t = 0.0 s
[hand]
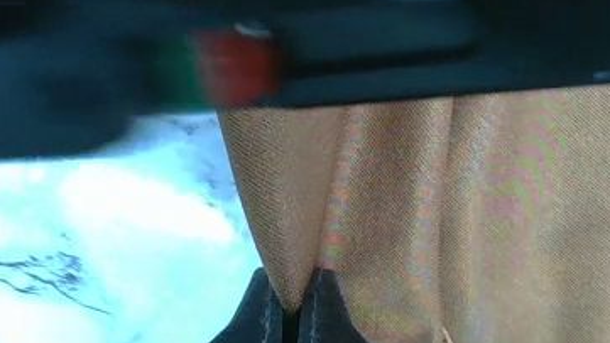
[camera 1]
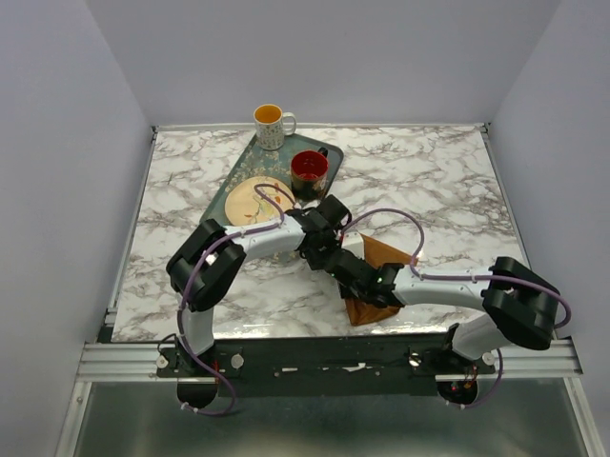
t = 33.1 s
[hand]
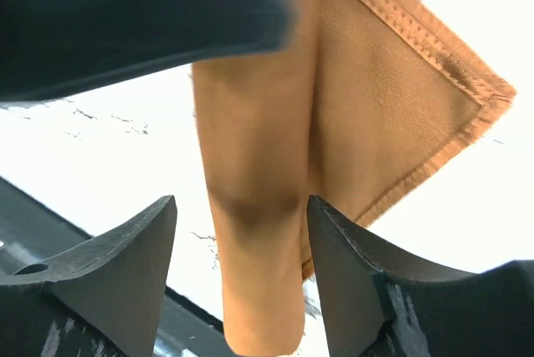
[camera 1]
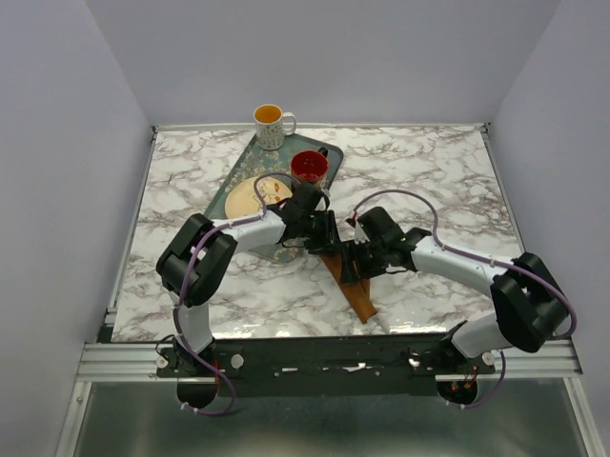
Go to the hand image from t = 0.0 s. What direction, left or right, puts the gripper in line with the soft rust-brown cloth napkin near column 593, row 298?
Right.
